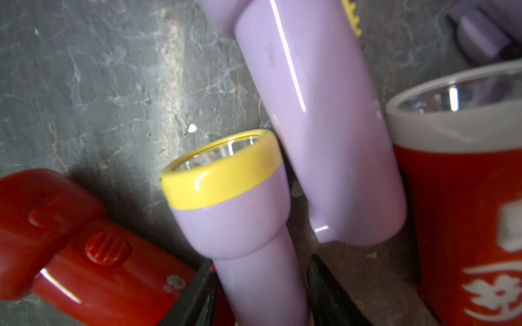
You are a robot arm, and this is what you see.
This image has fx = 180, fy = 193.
Prompt: teleop check: sideways distance from claw to the yellow-headed lilac plastic flashlight seen at x=240, y=226 (mm)? Format: JSON Count left as positive.
Response: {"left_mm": 6}

Prompt: how far is the yellow-headed lilac plastic flashlight seen at x=240, y=226 off the gripper line vertically in the hand cam
Report lengths in mm. Format: JSON Use signs: + is up.
Response: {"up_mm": 45}

